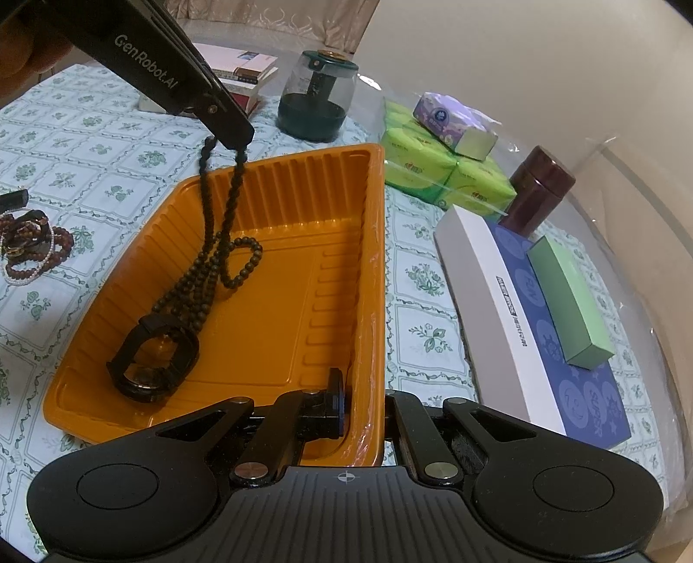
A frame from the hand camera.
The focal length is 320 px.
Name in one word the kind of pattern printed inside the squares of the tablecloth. Floral
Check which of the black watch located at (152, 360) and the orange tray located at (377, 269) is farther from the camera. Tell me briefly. The black watch, by depth.
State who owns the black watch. I can't tell from the photo who owns the watch.
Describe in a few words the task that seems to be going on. Handling accessories in a tray
